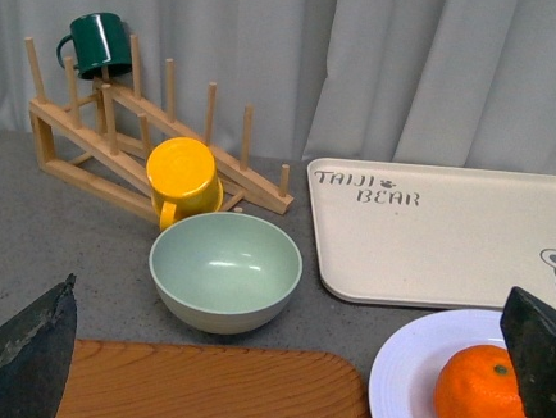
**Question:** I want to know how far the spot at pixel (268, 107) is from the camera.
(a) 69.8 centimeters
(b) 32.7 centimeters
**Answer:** (a) 69.8 centimeters

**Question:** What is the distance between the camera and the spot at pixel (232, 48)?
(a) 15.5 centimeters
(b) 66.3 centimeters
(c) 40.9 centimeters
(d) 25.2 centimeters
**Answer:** (b) 66.3 centimeters

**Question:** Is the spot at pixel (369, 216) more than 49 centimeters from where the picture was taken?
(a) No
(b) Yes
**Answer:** (b) Yes

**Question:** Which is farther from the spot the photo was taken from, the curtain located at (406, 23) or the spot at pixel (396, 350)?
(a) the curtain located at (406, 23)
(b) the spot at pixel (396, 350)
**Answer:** (a) the curtain located at (406, 23)

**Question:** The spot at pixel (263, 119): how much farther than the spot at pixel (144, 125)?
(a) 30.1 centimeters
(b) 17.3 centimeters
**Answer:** (b) 17.3 centimeters

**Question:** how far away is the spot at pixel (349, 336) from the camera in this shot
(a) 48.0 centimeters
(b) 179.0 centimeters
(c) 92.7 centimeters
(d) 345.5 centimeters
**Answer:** (a) 48.0 centimeters

